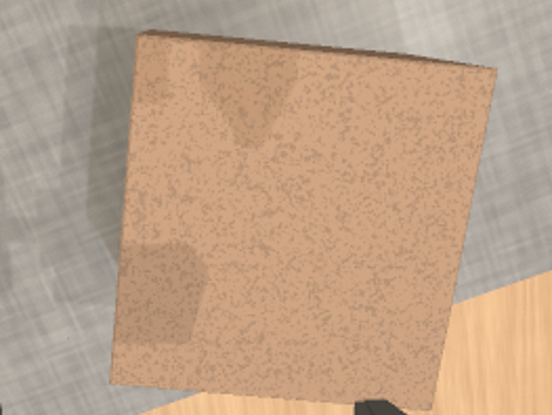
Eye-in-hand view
From the box seen at x=292, y=219 to the spot at pixel x=101, y=239 it is 10.9 centimetres.
From the spot at pixel x=246, y=13 to the spot at pixel x=466, y=151 it is 10.4 centimetres.
From the spot at pixel x=481, y=248 to the spot at pixel x=217, y=336 it is 14.2 centimetres.
From the spot at pixel x=93, y=185 to the spot at pixel x=368, y=384 it is 13.2 centimetres.
Ranking the spot at pixel x=466, y=151 and the spot at pixel x=93, y=185 by depth, the farther comes out as the spot at pixel x=93, y=185.
Relative to the camera, the box seen at x=292, y=219 sits at a depth of 19.1 centimetres.
